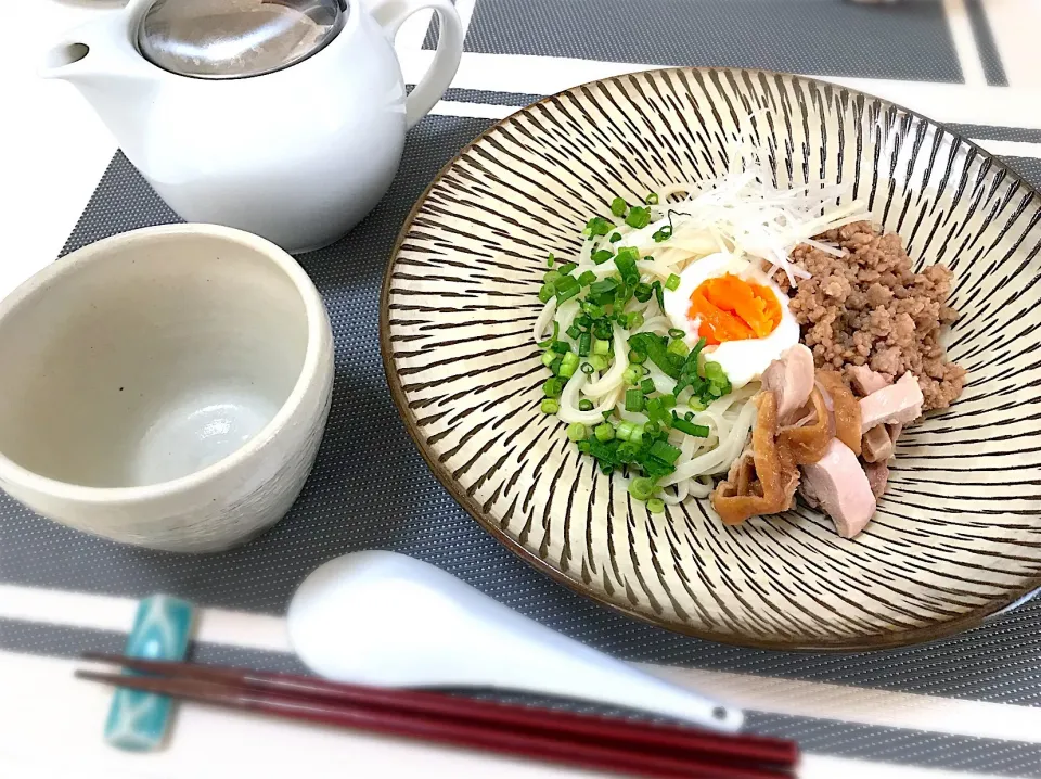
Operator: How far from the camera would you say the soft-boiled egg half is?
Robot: approx. 34.6 centimetres
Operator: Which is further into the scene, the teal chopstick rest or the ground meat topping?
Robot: the ground meat topping
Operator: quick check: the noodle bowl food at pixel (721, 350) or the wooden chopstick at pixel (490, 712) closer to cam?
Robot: the wooden chopstick
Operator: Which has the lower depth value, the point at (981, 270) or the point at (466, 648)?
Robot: the point at (466, 648)
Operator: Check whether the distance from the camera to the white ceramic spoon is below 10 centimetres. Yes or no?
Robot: no
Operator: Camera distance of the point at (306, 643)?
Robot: approx. 28.3 centimetres
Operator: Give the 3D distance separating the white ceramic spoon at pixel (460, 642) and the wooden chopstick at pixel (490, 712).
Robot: approx. 3.2 centimetres
